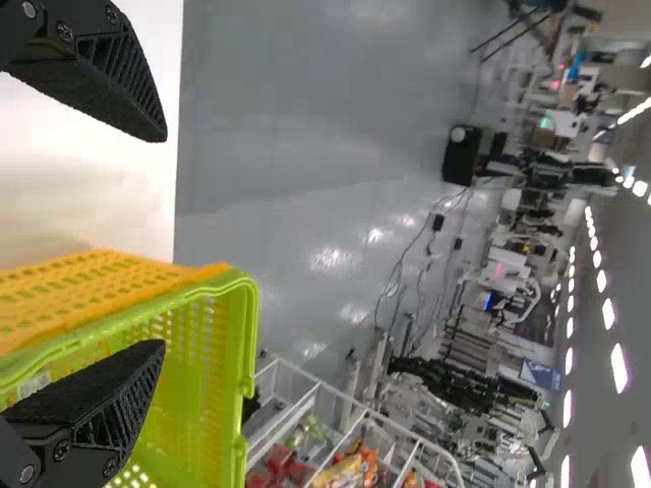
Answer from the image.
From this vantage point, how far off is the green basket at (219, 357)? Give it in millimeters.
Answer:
~416 millimeters
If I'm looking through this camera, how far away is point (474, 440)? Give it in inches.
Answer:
~124.3 inches
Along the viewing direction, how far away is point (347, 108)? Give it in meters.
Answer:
~2.221 meters
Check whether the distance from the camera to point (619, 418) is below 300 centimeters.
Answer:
no
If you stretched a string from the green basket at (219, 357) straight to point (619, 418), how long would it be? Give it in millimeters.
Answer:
~6431 millimeters
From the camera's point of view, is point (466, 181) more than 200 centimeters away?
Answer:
yes
